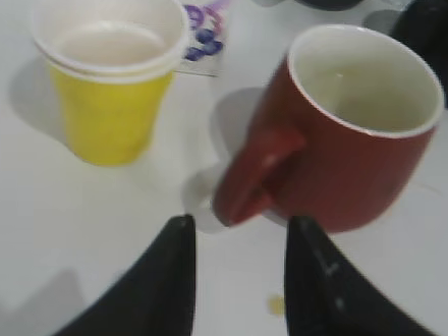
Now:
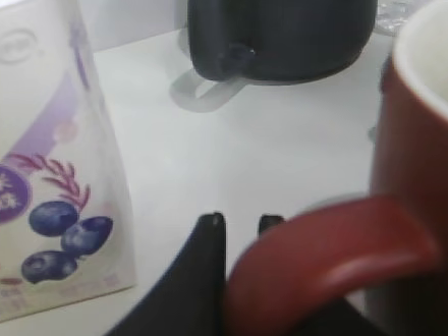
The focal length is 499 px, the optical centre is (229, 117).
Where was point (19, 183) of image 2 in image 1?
[201, 18]
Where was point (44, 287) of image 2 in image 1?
[185, 62]
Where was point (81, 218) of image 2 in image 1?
[213, 40]
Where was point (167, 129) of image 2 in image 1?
[240, 9]
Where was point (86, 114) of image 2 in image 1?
[234, 0]
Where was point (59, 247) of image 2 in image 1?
[200, 48]
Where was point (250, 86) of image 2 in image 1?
[291, 0]
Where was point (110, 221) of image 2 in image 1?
[222, 45]
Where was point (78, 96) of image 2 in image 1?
out of view
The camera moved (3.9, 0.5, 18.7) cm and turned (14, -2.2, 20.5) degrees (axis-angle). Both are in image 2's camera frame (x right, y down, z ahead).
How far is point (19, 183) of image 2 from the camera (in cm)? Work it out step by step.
Same point in image 1: (201, 18)
Lens distortion: small
With the camera's turn undone = (201, 18) rotated by (-14, 2.2, -20.5) degrees = (209, 151)
Disparity in x = 209 - 19 = 190 px
Pixels from centre = 209 - 229 = -20 px
Depth = (focal length × move right - pixels from centre × move ahead) / disparity = (499 × 3.9 - (-20) × 18.7) / 190 = (1946.1 - (-374)) / 190 = 2320.1 / 190 = 12.2 cm
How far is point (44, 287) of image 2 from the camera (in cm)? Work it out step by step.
Same point in image 1: (185, 62)
Lens distortion: small
With the camera's turn undone = (185, 62) rotated by (-14, 2.2, -20.5) degrees = (209, 198)
Disparity in x = 209 - 44 = 165 px
Pixels from centre = 209 - 229 = -20 px
Depth = (focal length × move right - pixels from centre × move ahead) / disparity = (499 × 3.9 - (-20) × 18.7) / 165 = (1946.1 - (-374)) / 165 = 2320.1 / 165 = 14.1 cm
